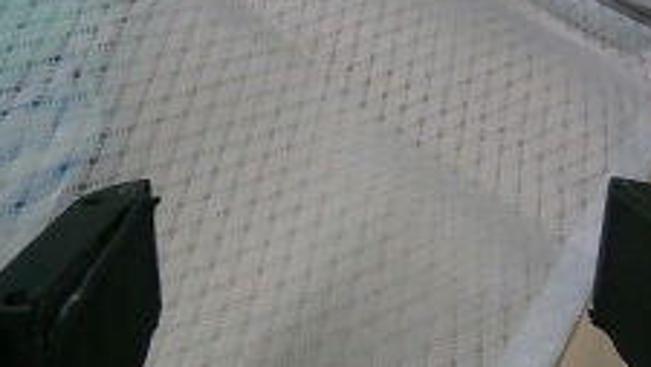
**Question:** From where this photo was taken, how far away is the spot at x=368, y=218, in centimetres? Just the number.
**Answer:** 17.7

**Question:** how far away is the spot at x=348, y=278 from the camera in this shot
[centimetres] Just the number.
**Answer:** 16.6

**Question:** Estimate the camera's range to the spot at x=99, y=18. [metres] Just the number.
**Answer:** 0.195

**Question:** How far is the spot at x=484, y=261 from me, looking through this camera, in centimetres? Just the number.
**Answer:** 17.4

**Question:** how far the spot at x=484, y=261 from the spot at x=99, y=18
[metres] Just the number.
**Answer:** 0.137

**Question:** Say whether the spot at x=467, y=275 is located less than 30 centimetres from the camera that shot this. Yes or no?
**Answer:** Yes

